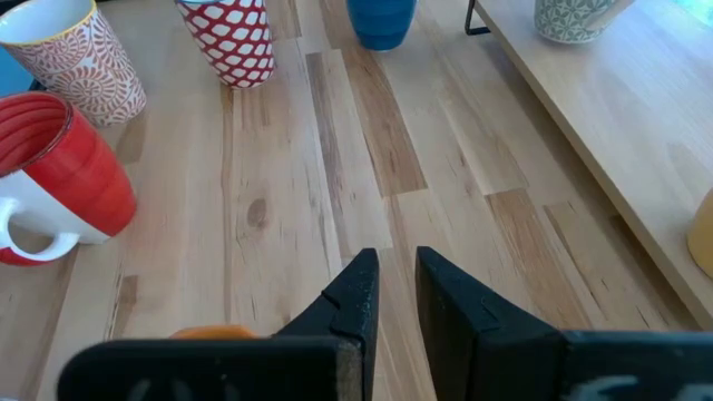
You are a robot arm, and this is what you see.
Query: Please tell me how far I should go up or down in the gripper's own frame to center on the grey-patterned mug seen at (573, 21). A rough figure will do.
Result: Up 9 cm
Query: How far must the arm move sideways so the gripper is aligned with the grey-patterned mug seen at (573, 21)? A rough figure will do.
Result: Right 18 cm
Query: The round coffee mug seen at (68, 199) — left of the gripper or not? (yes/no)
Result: Yes
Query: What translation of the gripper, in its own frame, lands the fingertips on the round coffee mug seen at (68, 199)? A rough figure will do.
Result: Left 22 cm, down 3 cm and forward 14 cm
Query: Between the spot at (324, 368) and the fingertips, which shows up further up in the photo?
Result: The fingertips
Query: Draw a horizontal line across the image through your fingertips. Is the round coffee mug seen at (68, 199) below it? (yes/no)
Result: No
